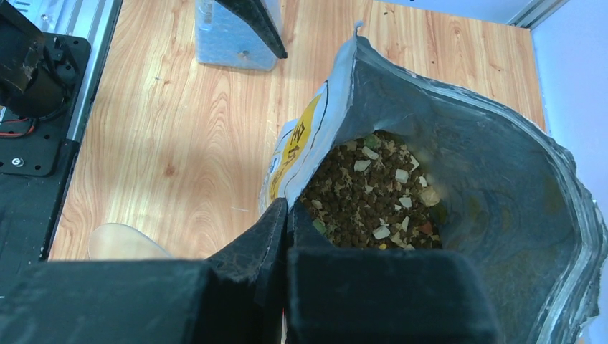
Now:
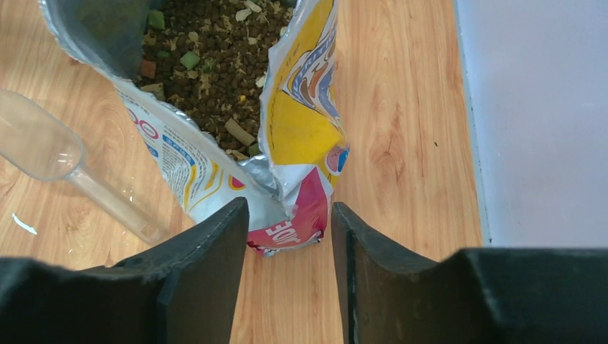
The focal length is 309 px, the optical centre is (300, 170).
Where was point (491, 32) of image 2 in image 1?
[589, 113]
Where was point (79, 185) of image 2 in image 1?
hidden
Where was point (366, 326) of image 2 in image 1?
on the gripper
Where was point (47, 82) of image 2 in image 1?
[145, 196]
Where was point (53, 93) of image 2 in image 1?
[151, 207]
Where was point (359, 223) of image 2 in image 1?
on the gripper
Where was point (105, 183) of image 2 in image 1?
hidden
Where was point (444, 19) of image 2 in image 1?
[528, 92]
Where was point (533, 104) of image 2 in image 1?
out of view
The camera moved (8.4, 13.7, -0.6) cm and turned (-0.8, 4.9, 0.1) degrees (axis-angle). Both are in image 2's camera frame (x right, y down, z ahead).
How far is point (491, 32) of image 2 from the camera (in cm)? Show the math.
Match in image 1: (589, 113)
Lens distortion: small
Without the rotation = (589, 113) rotated by (0.8, -4.9, -0.1) degrees = (544, 112)
Parallax in y = 112 - 32 = 80 px
Pixels from centre = 112 - 170 = -58 px
Depth = (focal length * move down - pixels from centre * move ahead) / parallax = (309 * 13.7 - (-58) * (-0.6)) / 80 = (4233.3 - 34.8) / 80 = 4198.5 / 80 = 52.5 cm
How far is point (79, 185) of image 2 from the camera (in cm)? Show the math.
Match in image 1: hidden, so can't triangulate
Depth by eye ≈ 31.8 cm
